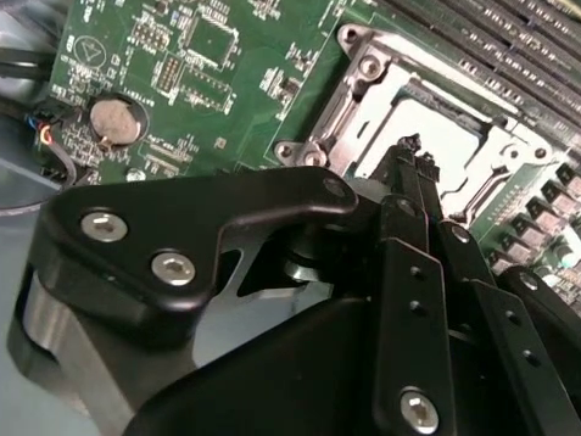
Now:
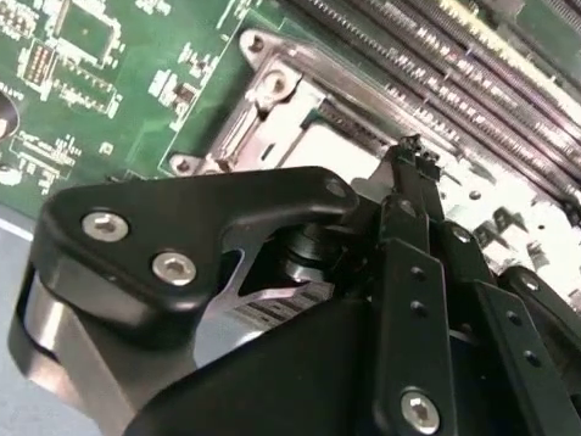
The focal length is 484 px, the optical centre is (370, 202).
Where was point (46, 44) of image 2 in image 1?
[177, 55]
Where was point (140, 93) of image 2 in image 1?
[252, 90]
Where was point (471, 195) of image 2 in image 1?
[537, 153]
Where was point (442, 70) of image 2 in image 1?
[508, 41]
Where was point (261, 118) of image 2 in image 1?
[356, 100]
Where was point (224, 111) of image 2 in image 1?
[324, 97]
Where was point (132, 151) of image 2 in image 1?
[242, 143]
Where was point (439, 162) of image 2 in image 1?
[507, 125]
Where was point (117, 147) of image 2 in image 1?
[229, 141]
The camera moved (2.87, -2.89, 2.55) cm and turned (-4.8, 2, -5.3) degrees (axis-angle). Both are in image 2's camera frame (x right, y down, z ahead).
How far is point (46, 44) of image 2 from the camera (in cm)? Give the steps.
In image 1: (177, 55)
Lens distortion: small
Without the rotation = (177, 55) rotated by (4.8, -2, 5.3) degrees = (168, -12)
Parallax in x = 168 - 46 = 122 px
Pixels from centre = 168 - 370 = -202 px
Depth = (focal length * move right - pixels from centre * move ahead) / parallax = (484 * 2.87 - (-202) * 2.55) / 122 = (1389.08 - (-515.1)) / 122 = 1904.18 / 122 = 15.6 cm
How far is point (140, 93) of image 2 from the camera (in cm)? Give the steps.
In image 1: (252, 90)
Lens distortion: small
Without the rotation = (252, 90) rotated by (4.8, -2, 5.3) degrees = (244, 33)
Parallax in x = 244 - 140 = 104 px
Pixels from centre = 244 - 370 = -126 px
Depth = (focal length * move right - pixels from centre * move ahead) / parallax = (484 * 2.87 - (-126) * 2.55) / 104 = (1389.08 - (-321.3)) / 104 = 1710.38 / 104 = 16.4 cm
